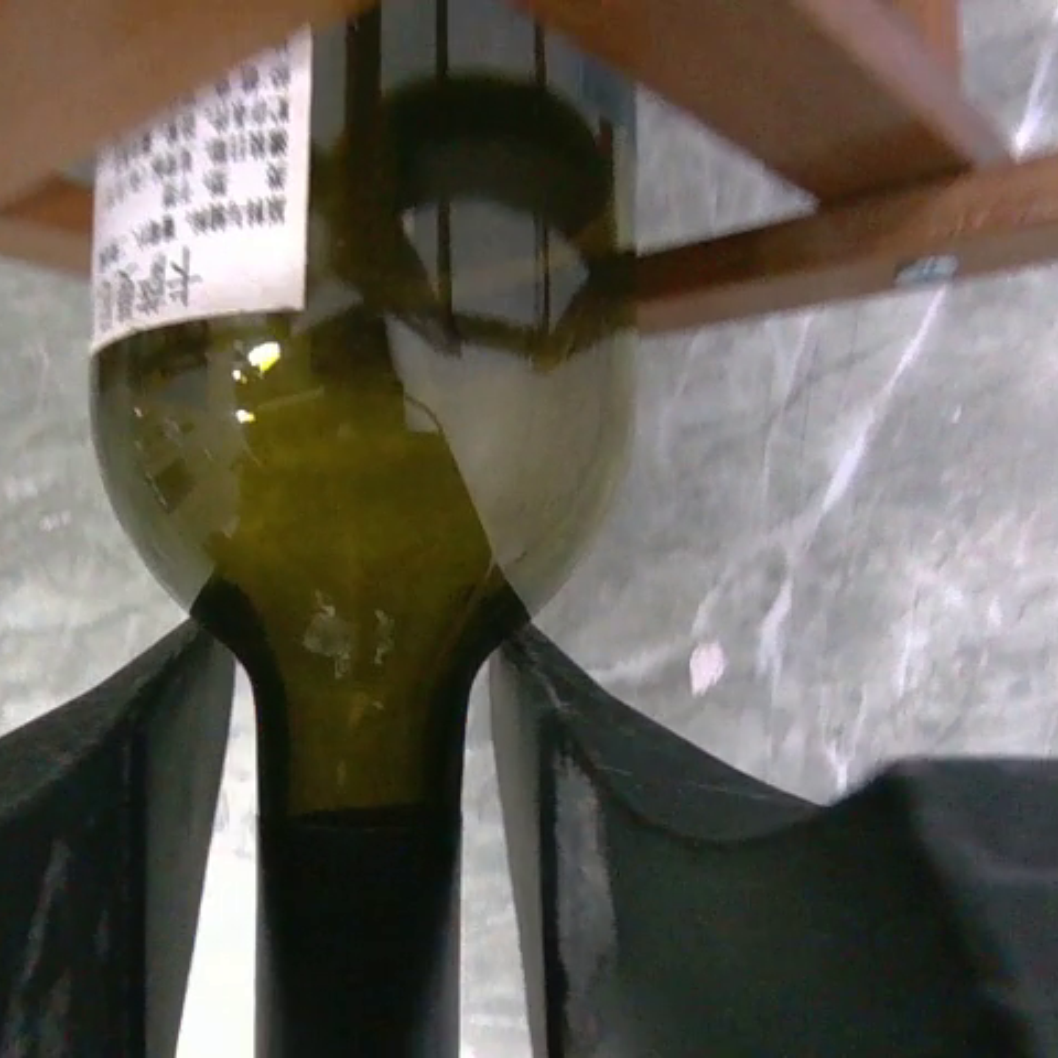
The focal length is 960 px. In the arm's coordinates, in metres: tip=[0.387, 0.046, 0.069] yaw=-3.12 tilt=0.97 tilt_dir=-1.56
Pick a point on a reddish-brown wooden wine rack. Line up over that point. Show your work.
Reddish-brown wooden wine rack: pixel (814, 133)
Going straight down, the gripper lands at: (361, 644)
Error right in the picture ≈ 0.054 m
Error up in the picture ≈ 0.061 m
Picture right, in the arm's axes = (cos(yaw), sin(yaw)) = (cos(-3.12), sin(-3.12)) = (-1.000, -0.022)
Picture up, in the arm's axes = (-sin(yaw), cos(yaw)) = (0.022, -1.000)
Move = error right * picture right + error up * picture up = 0.054 * (-1.000, -0.022) + 0.061 * (0.022, -1.000) = (-0.053, -0.062) m
Goal = tip + move = (0.387, 0.046) + (-0.053, -0.062) = (0.334, -0.016) m
Distance to move = sqrt((-0.053)^2 + (-0.062)^2) = 0.082 m
Already lined up (within 0.02 m)? 0.082 >= 0.02, so no
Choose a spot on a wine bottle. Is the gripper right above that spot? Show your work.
Wine bottle: pixel (362, 439)
Going straight down, the gripper lands at: (361, 644)
Error right in the picture ≈ 0.001 m
Error up in the picture ≈ 0.023 m
Picture right, in the arm's axes = (cos(yaw), sin(yaw)) = (cos(-3.12), sin(-3.12)) = (-1.000, -0.022)
Picture up, in the arm's axes = (-sin(yaw), cos(yaw)) = (0.022, -1.000)
Move = error right * picture right + error up * picture up = 0.001 * (-1.000, -0.022) + 0.023 * (0.022, -1.000) = (0.000, -0.023) m
Goal = tip + move = (0.387, 0.046) + (0.000, -0.023) = (0.387, 0.023) m
Distance to move = sqrt(0.000^2 + (-0.023)^2) = 0.023 m
Lined up (within 0.02 m)? 0.023 >= 0.02, so no
